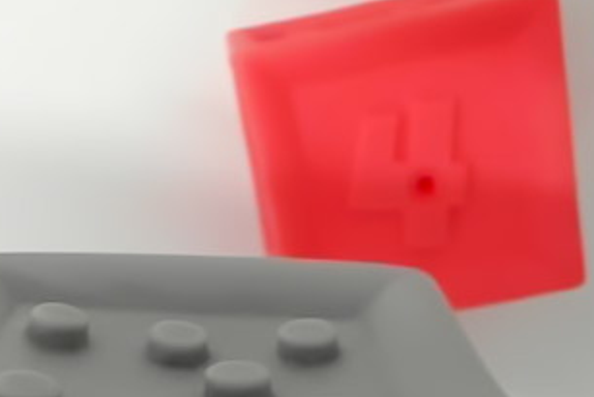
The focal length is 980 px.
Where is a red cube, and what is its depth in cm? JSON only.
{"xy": [409, 119], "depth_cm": 17.1}
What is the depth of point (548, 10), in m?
0.161
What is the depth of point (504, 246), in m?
0.177
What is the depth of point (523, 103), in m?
0.168
